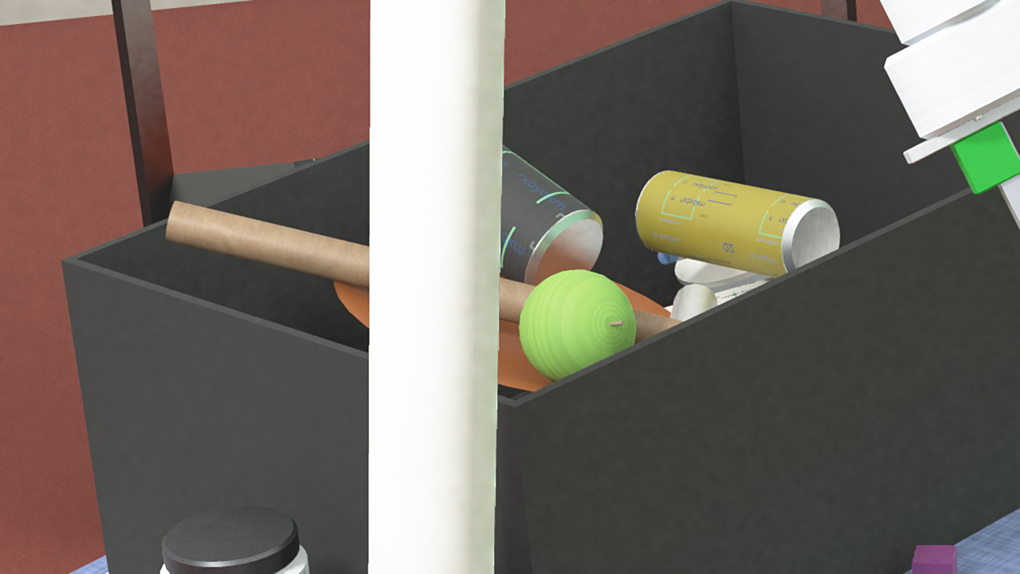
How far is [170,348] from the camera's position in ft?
6.96

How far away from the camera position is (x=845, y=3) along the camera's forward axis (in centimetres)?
351.7

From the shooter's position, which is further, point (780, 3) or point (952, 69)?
point (780, 3)

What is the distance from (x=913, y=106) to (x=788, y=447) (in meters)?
0.49

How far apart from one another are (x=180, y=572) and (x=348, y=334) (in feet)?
1.36

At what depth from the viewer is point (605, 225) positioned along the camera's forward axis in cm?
249.8

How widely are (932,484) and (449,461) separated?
1.528 feet

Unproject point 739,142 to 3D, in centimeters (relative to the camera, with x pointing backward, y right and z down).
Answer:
(-257.9, 16.6, -10.4)

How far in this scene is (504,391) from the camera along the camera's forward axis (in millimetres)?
2462

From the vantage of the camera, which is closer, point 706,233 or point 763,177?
point 706,233

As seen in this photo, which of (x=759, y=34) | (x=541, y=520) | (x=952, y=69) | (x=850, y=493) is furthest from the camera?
(x=759, y=34)

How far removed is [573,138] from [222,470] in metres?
0.45

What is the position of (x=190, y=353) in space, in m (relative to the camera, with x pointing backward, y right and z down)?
(-2.109, -0.188, 0.039)

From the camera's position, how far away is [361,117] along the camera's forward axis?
5005mm

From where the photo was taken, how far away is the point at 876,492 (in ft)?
6.99

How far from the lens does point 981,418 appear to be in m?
2.19

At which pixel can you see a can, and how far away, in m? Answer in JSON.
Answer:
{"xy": [734, 224], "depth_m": 2.230}

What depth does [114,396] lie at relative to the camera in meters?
2.18
